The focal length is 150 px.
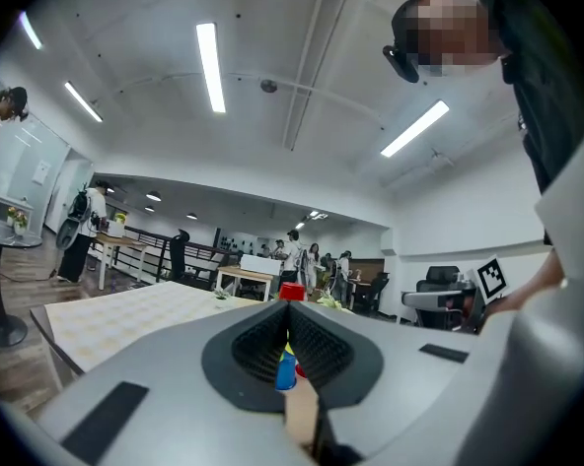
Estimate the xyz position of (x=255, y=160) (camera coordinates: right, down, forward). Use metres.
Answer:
(-0.780, -1.559, 2.926)

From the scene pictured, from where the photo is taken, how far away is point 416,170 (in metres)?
2.585

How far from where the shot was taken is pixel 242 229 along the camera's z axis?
16.395ft

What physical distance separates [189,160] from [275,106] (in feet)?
6.872

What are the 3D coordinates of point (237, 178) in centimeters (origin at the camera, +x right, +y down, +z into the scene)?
(-109.3, -109.1, 277.5)

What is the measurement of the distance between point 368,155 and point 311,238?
3.461 metres

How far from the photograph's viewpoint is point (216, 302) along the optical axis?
620 mm

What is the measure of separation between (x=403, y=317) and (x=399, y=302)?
0.359 m

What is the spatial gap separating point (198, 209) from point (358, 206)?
5216mm

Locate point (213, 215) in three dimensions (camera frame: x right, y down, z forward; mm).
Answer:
(-2816, -636, 4950)

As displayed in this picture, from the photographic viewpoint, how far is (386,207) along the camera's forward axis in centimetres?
337.4

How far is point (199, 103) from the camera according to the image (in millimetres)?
2120

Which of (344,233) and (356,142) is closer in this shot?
(356,142)

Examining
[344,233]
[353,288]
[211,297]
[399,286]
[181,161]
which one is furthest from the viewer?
[344,233]

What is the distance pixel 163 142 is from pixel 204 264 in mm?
3137

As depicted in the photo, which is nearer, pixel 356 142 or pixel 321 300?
pixel 321 300

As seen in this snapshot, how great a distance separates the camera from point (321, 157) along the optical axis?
128.41 inches

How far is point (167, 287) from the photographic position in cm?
65.6

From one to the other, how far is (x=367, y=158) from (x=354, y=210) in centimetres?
119.4

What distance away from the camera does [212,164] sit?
8.943ft

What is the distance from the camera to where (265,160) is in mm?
2972

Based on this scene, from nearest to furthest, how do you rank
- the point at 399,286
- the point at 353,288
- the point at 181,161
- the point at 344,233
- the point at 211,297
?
the point at 211,297
the point at 181,161
the point at 399,286
the point at 353,288
the point at 344,233

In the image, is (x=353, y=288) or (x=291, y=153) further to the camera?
(x=353, y=288)
